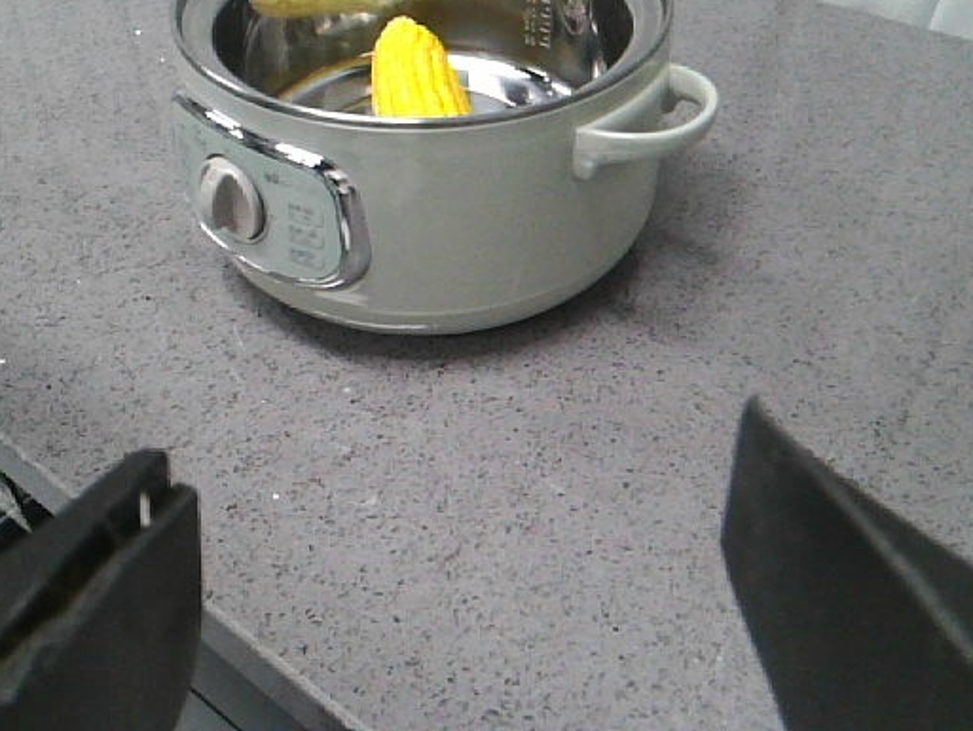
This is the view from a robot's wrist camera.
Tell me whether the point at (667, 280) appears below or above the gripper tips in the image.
Above
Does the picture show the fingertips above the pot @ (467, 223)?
Nope
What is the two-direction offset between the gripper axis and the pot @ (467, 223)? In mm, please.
7 millimeters to the right, 55 millimeters down
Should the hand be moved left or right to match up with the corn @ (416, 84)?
Left
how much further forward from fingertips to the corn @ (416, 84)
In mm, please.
368 millimeters
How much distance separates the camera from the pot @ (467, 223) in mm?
393 millimeters
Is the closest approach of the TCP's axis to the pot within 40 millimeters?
Nope
